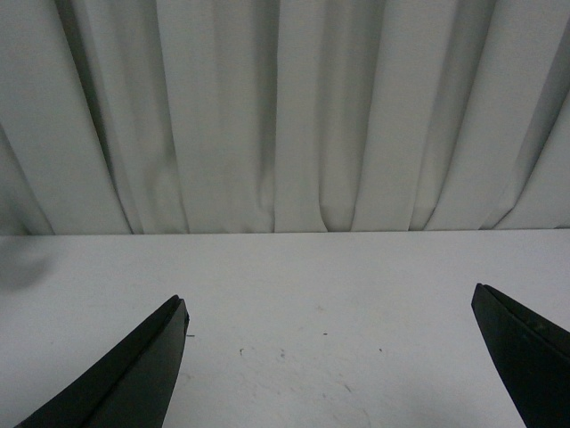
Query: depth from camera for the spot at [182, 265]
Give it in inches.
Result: around 21.6 in
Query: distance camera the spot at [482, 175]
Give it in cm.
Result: around 53.2 cm
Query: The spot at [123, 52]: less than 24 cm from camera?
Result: no
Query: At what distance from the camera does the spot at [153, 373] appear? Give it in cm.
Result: around 8.0 cm
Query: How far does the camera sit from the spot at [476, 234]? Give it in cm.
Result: around 61.1 cm
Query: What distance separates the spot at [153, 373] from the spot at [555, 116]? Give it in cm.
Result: around 60.4 cm
